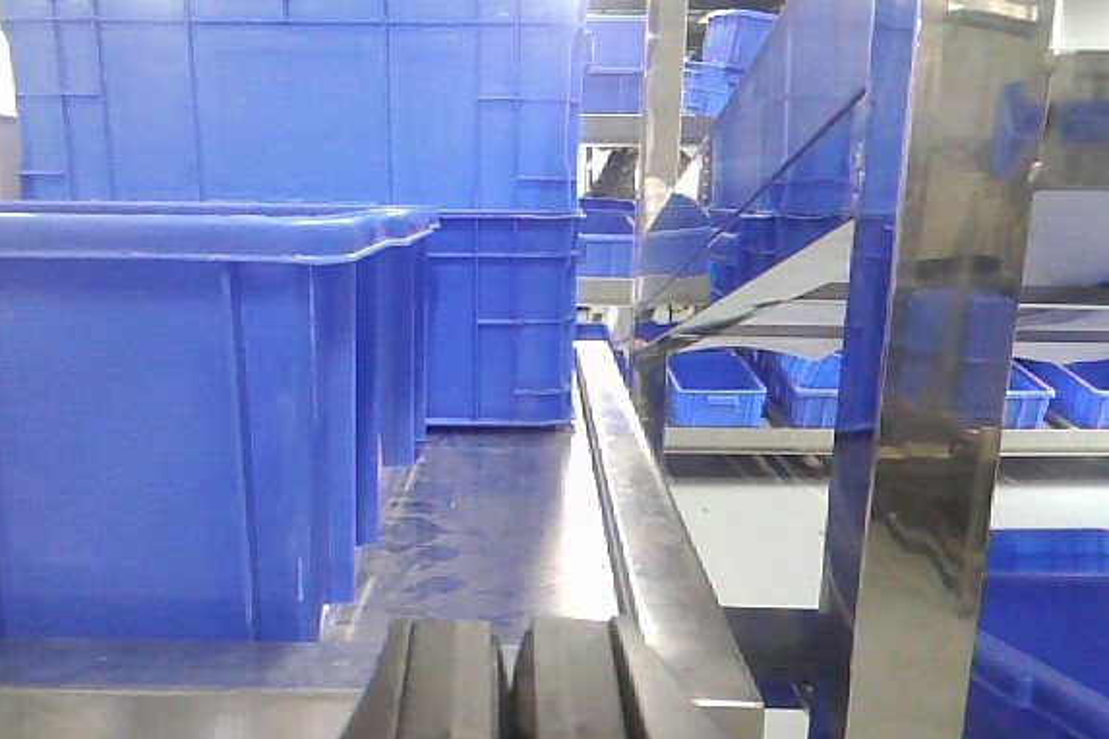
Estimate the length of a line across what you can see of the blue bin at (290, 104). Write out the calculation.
Actual size ~ 40.5 cm
Edges: (18, 104), (579, 104)
Size in pixels = 579 - 18 = 561 px
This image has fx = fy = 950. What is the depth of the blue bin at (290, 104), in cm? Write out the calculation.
Depth = focal length * actual size / size in pixels = 950 * 40.5 / 561 = 68.6 cm
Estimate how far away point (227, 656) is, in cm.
34.1
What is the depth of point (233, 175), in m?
0.701
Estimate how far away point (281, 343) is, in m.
0.341
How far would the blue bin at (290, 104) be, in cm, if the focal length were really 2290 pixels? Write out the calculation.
Depth = focal length * actual size / size in pixels = 2290 * 40.5 / 561 = 165.3 cm
